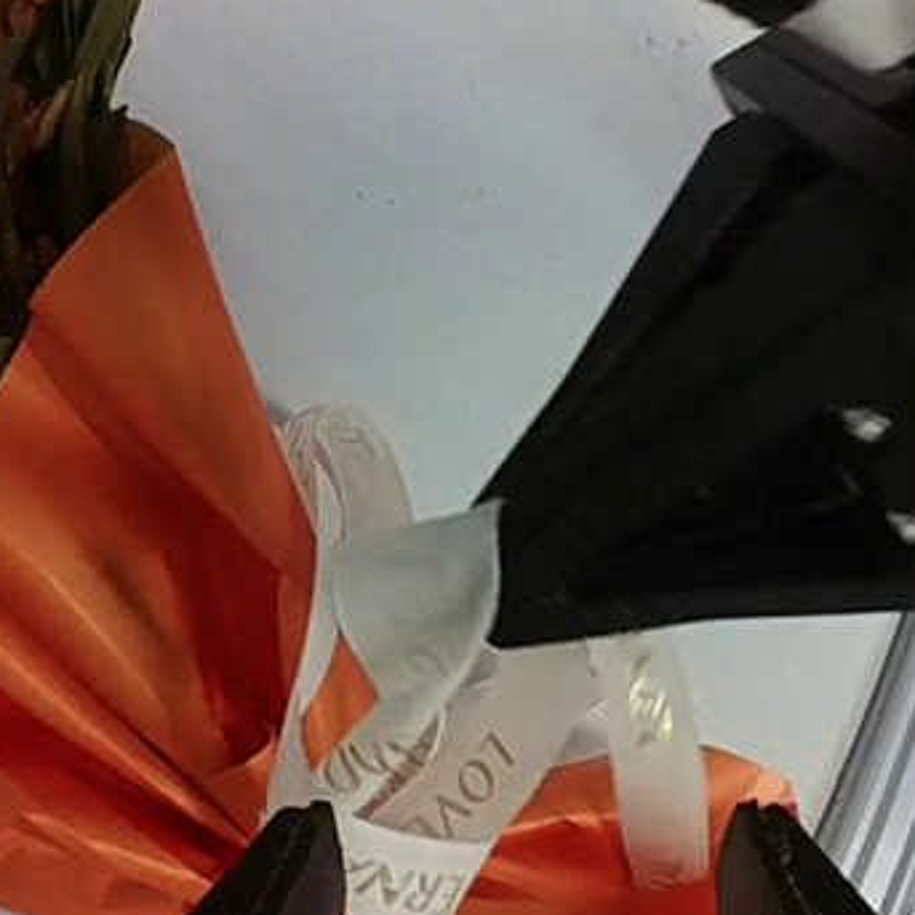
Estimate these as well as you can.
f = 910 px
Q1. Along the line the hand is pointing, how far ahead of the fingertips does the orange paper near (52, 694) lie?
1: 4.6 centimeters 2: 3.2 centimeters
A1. 1

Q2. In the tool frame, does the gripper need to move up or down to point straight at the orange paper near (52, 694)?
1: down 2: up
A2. 1

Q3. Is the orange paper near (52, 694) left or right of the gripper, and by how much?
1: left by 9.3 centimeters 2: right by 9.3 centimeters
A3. 1

